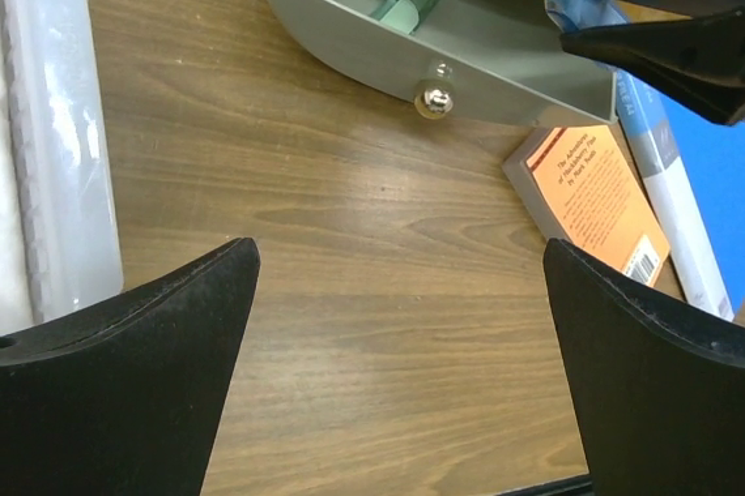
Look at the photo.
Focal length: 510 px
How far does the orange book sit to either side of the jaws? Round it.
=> 12 cm to the right
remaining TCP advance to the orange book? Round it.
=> approximately 18 cm
